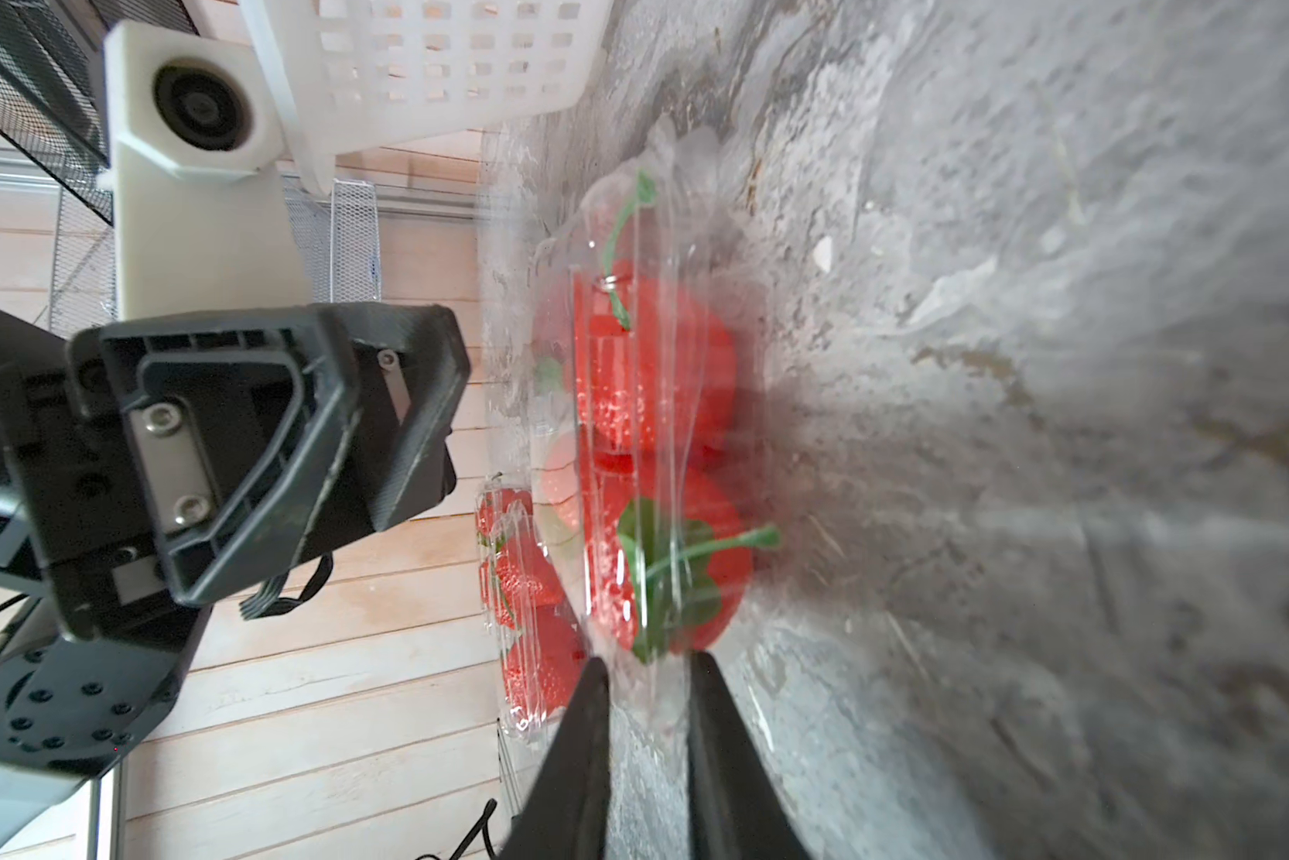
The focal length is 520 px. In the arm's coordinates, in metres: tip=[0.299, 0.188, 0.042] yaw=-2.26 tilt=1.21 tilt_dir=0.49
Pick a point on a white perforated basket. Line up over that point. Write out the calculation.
White perforated basket: pixel (413, 32)
Spot straight below the gripper: (802, 647)
Gap right in the image ≈ -0.099 m
Gap up in the image ≈ 0.144 m
Image right, in the arm's axes = (cos(yaw), sin(yaw)) = (cos(-2.26), sin(-2.26)) = (-0.636, -0.772)
Image up, in the arm's axes = (-sin(yaw), cos(yaw)) = (0.772, -0.636)
Move = gap right × image right + gap up × image up = -0.099 × (-0.636, -0.772) + 0.144 × (0.772, -0.636) = (0.174, -0.015) m
Goal = tip + move = (0.299, 0.188) + (0.174, -0.015) = (0.473, 0.173) m
Distance to move = √(0.174² + (-0.015)²) = 0.175 m
Lined up to begin with (within 0.02 m)? 0.175 ≥ 0.02, so no
